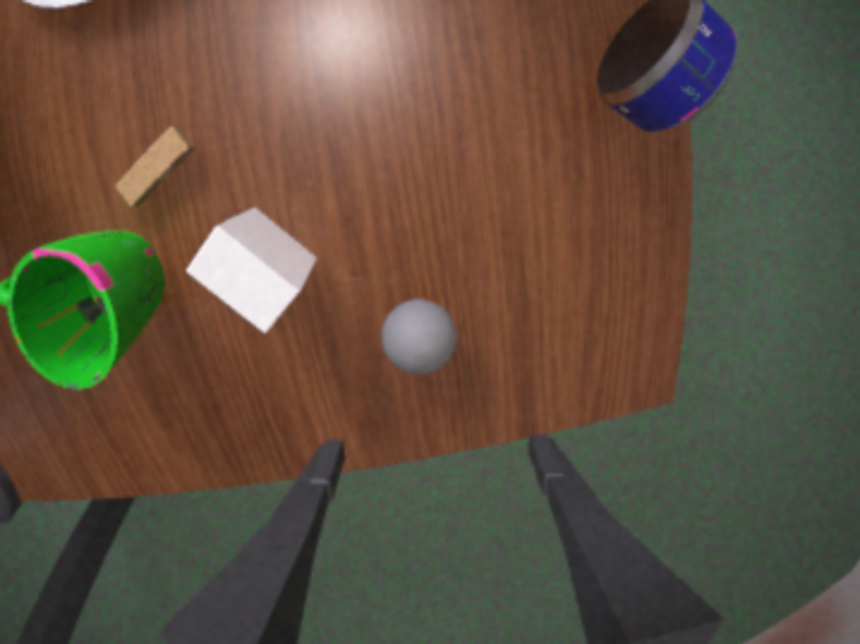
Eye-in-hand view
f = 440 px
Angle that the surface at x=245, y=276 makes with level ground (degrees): 0
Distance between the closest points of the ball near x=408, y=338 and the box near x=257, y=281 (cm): 5
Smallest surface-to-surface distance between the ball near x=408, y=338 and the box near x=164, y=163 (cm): 15
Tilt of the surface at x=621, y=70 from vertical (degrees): 0
